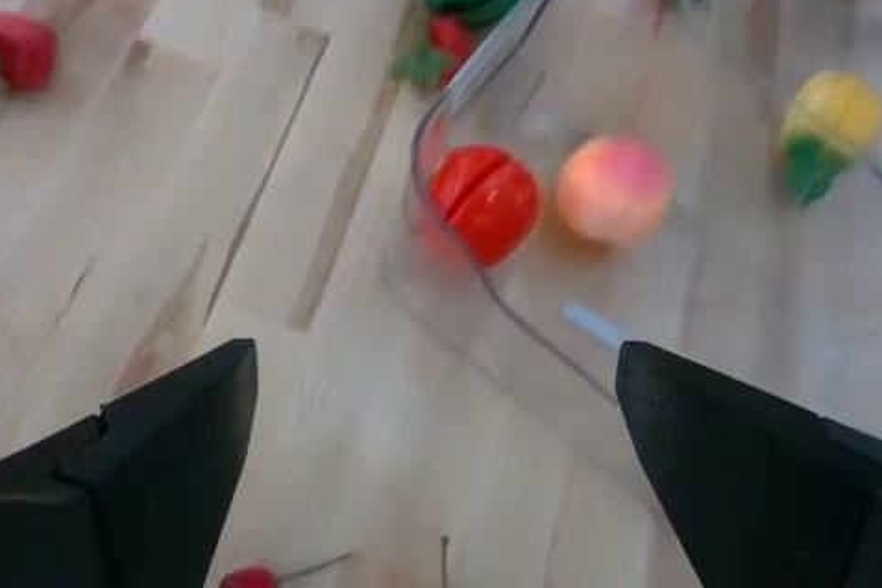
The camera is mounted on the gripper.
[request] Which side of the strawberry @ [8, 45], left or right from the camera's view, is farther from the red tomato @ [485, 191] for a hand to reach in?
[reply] left
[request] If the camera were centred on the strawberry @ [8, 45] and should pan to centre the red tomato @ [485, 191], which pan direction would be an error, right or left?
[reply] left
